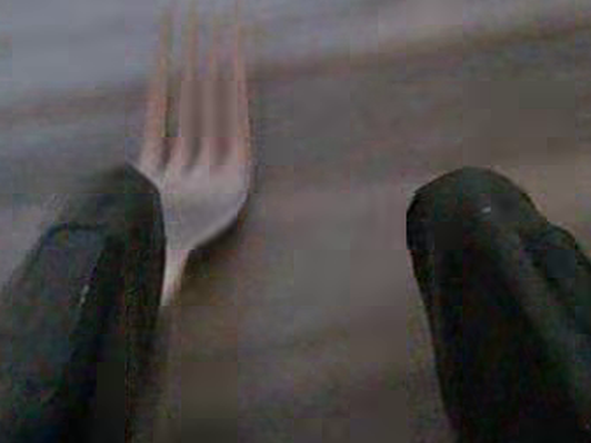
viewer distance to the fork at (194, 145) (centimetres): 15
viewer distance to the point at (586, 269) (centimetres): 8
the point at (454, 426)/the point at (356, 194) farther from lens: point at (356, 194)
